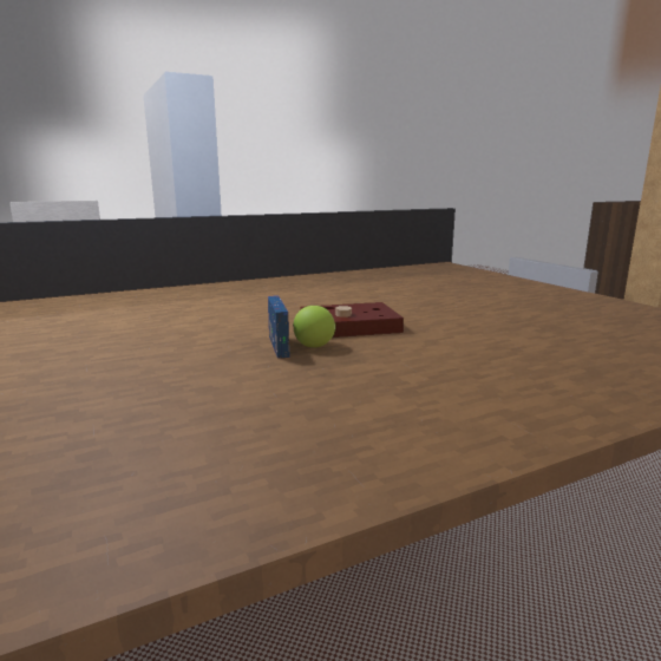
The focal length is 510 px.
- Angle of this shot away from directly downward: 73 deg
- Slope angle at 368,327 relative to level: 90 deg
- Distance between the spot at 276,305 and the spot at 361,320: 16.0 centimeters
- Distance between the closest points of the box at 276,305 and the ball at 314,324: 1.3 centimeters
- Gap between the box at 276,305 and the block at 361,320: 5.0 centimeters
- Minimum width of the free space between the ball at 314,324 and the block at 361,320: 0.7 centimeters
